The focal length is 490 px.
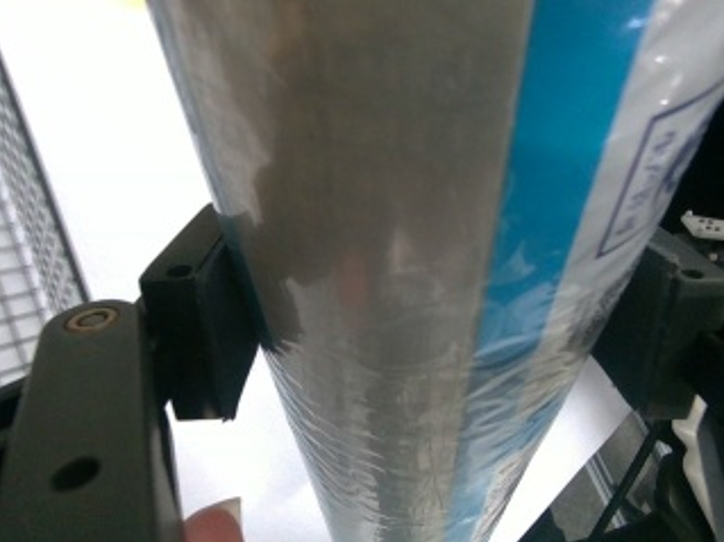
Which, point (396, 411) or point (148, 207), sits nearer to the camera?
point (396, 411)

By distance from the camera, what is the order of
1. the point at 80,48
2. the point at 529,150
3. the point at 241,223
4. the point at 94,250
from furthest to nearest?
1. the point at 80,48
2. the point at 94,250
3. the point at 241,223
4. the point at 529,150

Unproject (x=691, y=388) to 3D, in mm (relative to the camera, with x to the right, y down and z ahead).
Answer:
(56, 20, 81)

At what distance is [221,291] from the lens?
82mm

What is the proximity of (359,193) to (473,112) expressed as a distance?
1.5cm

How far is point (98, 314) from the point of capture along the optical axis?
0.078 meters

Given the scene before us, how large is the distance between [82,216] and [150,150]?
0.071 meters

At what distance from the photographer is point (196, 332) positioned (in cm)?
7.8

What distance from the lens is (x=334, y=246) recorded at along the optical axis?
61mm

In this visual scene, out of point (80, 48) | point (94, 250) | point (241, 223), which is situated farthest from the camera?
point (80, 48)

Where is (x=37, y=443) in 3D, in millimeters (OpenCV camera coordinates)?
(-35, 18, 54)

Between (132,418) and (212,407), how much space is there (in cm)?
2.7

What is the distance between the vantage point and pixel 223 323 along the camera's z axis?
0.083 metres

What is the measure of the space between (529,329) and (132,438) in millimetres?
52

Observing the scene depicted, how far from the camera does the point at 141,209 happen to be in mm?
328

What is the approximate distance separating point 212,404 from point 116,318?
2.1cm

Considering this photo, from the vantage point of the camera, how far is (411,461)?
9.1cm

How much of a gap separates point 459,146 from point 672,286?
0.162 ft

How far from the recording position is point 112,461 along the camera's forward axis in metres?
0.052

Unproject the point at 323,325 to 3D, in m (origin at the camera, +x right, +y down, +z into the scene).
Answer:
(-0.005, 0.008, 0.072)

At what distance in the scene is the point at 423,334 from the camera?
67mm

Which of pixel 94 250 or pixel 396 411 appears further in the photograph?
pixel 94 250

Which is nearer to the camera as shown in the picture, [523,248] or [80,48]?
[523,248]
